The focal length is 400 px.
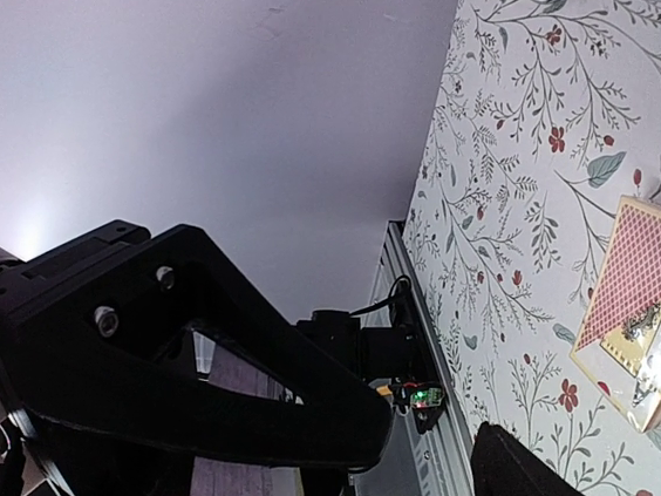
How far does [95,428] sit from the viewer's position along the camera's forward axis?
0.065 meters

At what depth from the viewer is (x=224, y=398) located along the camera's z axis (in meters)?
0.070

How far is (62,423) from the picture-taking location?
65 millimetres

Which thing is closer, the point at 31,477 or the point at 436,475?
the point at 31,477

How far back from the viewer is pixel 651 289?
0.434 ft

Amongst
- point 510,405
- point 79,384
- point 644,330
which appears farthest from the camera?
point 510,405

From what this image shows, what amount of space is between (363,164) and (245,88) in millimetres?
197

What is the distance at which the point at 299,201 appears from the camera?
59.2 centimetres

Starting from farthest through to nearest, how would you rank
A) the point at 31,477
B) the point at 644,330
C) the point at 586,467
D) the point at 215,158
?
1. the point at 215,158
2. the point at 586,467
3. the point at 644,330
4. the point at 31,477

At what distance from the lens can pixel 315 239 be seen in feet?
2.092

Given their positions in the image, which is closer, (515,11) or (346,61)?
(515,11)

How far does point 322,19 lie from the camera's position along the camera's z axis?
0.435 m

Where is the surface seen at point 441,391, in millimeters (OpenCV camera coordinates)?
(111, 144, 374)

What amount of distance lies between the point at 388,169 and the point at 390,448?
410 mm

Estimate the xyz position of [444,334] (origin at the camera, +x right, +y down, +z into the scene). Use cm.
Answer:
(11.8, 9.0, 39.7)

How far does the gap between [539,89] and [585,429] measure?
0.227m

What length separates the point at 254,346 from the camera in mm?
92

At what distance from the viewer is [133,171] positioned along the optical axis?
1.762 feet

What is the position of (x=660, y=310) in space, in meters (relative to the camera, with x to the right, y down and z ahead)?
(0.137, 0.026, 0.126)

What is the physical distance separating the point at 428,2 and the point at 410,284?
36.1 centimetres

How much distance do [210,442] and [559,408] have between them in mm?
228

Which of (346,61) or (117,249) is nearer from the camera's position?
(117,249)

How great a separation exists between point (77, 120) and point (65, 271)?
52.6 cm
